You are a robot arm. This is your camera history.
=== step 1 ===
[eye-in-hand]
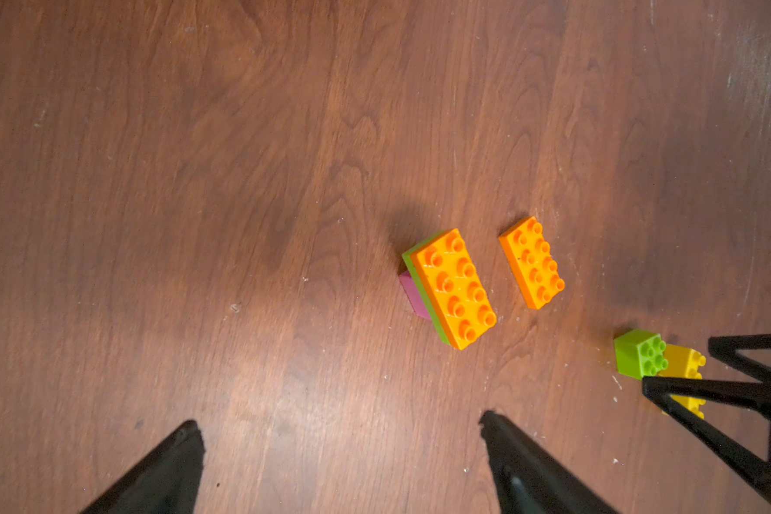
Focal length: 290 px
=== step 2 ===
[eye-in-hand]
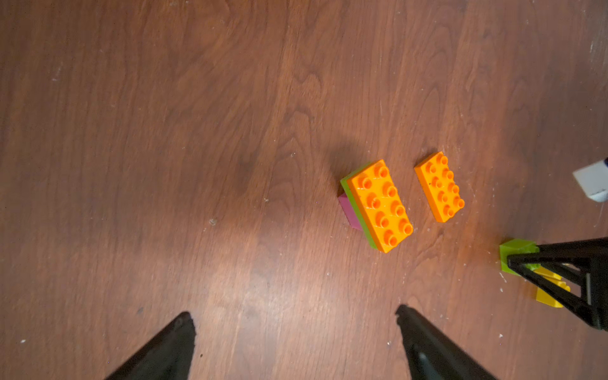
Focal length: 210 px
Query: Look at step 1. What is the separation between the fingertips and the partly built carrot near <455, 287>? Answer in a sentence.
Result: The partly built carrot near <455, 287> is 11.1 cm away.
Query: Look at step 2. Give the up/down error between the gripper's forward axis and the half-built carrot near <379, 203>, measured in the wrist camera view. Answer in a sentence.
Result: Shift 0.9 cm up to line up.
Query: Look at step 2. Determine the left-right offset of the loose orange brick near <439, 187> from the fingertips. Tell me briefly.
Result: Close to 14.2 cm to the right.
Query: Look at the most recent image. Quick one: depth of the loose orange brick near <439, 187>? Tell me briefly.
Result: Estimated at 21.5 cm.
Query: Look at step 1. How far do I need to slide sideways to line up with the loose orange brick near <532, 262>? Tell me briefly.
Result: Probably 14.4 cm to the right.
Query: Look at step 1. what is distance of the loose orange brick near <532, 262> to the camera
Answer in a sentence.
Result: The loose orange brick near <532, 262> sits about 22.7 cm away.
